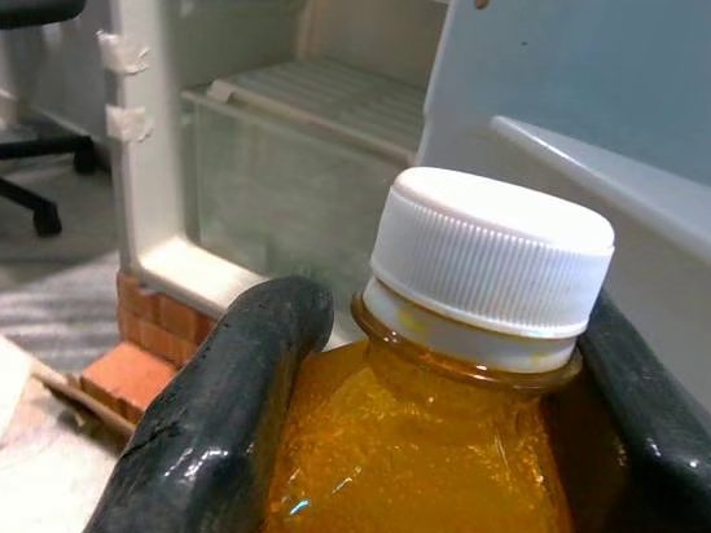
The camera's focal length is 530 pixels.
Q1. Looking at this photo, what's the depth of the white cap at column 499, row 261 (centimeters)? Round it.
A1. 6

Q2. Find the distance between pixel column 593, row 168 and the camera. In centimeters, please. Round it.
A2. 23

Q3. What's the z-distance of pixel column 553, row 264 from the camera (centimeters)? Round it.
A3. 6

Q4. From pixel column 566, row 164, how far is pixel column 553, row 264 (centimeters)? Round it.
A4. 21

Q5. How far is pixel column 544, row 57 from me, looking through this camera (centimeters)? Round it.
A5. 28

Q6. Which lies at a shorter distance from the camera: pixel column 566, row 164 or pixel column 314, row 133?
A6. pixel column 566, row 164

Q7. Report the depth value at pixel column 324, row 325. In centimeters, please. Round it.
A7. 8

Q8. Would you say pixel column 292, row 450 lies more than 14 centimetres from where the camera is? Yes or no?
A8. no

